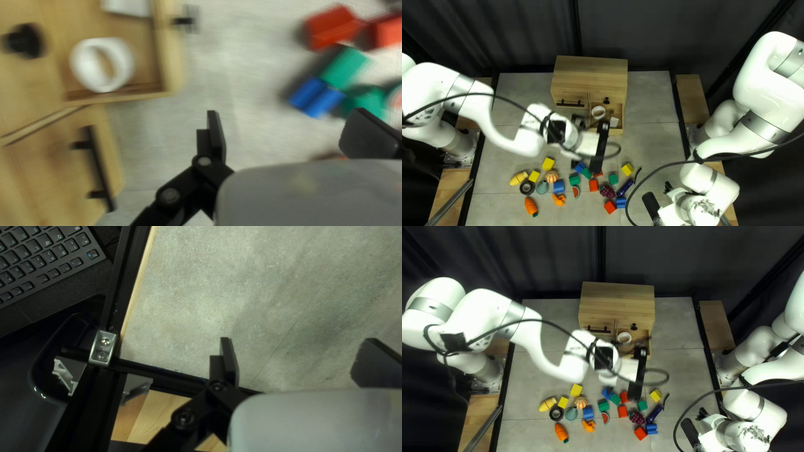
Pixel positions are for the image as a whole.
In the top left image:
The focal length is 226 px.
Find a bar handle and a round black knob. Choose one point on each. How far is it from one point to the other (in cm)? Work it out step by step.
Bar handle: pixel (98, 169), depth ≈ 28.5 cm
Round black knob: pixel (24, 41), depth ≈ 19.2 cm
Gap across the image ≈ 13.4 cm
Depth gap = 28.5 - 19.2 = 9.3 cm
Distance = √(gap across the image² + depth gap²) = √(13.4² + 9.3²) = 16.3 cm
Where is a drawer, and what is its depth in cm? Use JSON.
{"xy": [175, 62], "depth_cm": 23.6}
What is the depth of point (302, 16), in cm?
26.1
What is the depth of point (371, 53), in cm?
26.1
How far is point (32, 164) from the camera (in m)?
0.219
